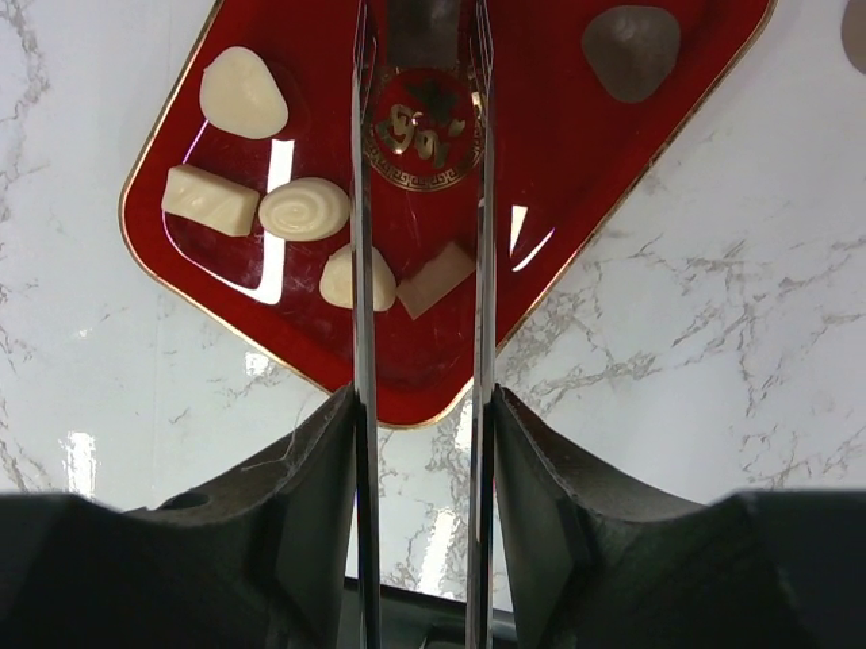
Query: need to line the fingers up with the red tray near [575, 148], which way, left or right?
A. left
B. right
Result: B
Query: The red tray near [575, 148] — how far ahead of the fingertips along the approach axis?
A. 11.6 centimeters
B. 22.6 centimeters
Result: A
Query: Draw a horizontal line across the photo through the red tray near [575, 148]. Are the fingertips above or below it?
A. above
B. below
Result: B
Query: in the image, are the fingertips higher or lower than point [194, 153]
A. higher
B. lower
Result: B
